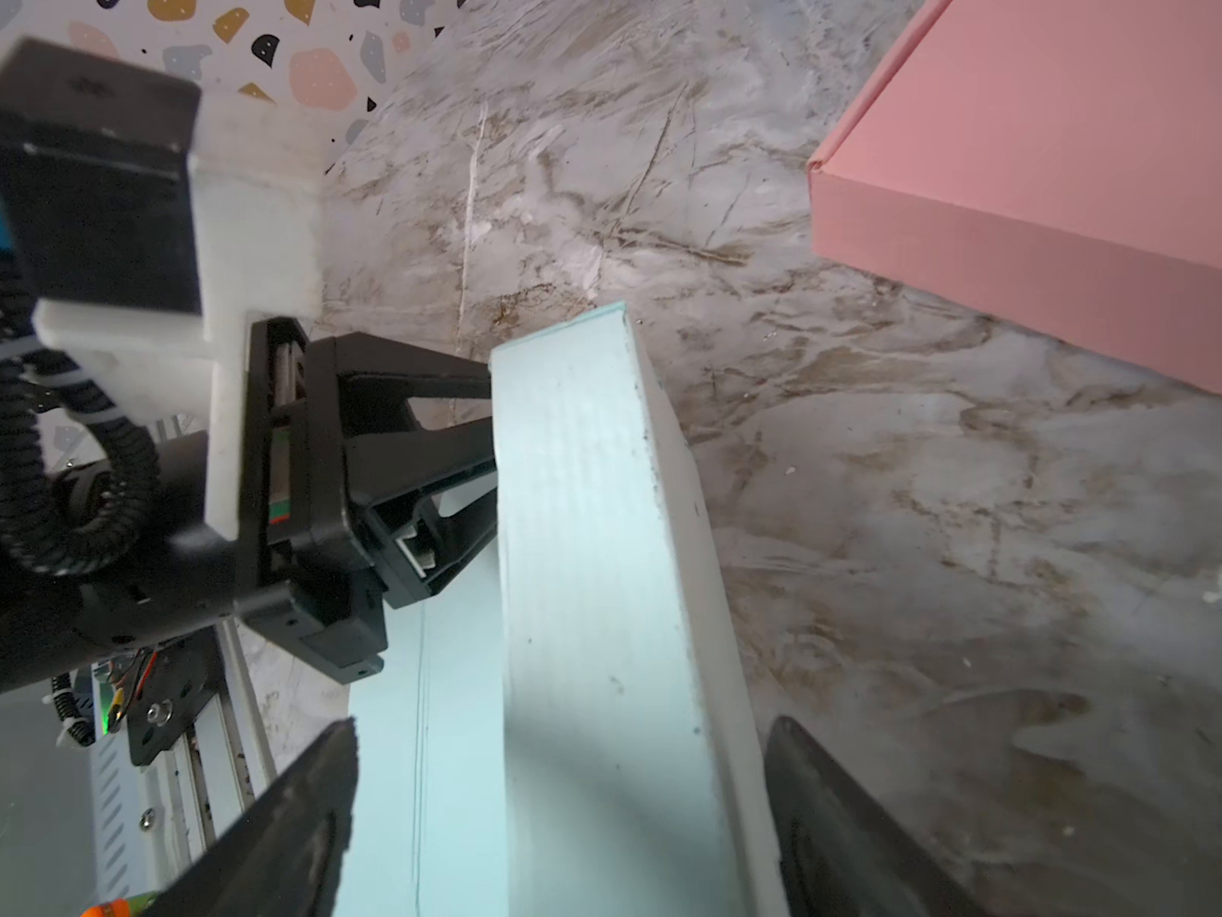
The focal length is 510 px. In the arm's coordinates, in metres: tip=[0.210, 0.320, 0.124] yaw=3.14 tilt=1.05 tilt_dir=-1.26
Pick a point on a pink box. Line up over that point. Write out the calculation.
Pink box: at (1058, 166)
Going straight down, the gripper lands at: (570, 747)
Offset right in the picture ~ 0.140 m
Offset up in the picture ~ 0.142 m
Picture right, in the arm's axes = (cos(yaw), sin(yaw)) = (cos(3.14), sin(3.14)) = (-1.000, 0.002)
Picture up, in the arm's axes = (-sin(yaw), cos(yaw)) = (-0.002, -1.000)
Move = offset right * picture right + offset up * picture up = 0.140 * (-1.000, 0.002) + 0.142 * (-0.002, -1.000) = (-0.140, -0.142) m
Target = tip + move = (0.210, 0.320) + (-0.140, -0.142) = (0.070, 0.178) m
Length of the move = sqrt((-0.140)**2 + (-0.142)**2) = 0.199 m
Already lined up (within 0.02 m)? 0.199 >= 0.02, so no
